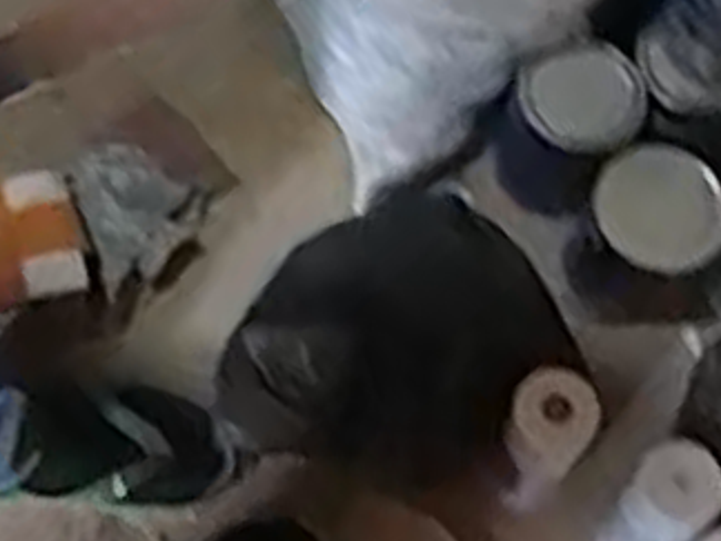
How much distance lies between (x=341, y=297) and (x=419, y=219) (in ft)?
0.776

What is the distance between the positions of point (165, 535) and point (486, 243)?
368 millimetres

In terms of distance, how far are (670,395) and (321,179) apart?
1.223ft

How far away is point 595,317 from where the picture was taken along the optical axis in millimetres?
1360

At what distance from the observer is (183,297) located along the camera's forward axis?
4.570 ft

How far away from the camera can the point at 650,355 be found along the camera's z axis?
4.427 ft

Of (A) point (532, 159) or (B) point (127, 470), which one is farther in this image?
(A) point (532, 159)

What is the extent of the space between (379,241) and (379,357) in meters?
0.167

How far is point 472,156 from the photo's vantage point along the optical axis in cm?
141.3

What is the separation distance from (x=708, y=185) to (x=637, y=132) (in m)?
0.083

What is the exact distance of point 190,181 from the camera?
4.477ft

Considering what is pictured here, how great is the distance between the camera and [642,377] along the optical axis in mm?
1342

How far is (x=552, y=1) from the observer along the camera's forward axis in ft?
4.060

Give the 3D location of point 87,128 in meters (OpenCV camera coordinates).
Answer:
(-0.246, -0.129, 1.382)

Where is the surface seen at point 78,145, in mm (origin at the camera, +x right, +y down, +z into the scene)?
(-253, -112, 1379)

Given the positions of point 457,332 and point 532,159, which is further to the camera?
point 532,159

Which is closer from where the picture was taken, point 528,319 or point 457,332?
point 457,332

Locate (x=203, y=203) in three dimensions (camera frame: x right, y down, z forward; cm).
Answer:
(-13.9, -5.9, 136.4)

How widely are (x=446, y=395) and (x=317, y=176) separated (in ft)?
1.330

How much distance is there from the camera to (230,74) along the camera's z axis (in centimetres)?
147.2

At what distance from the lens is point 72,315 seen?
1.288 m
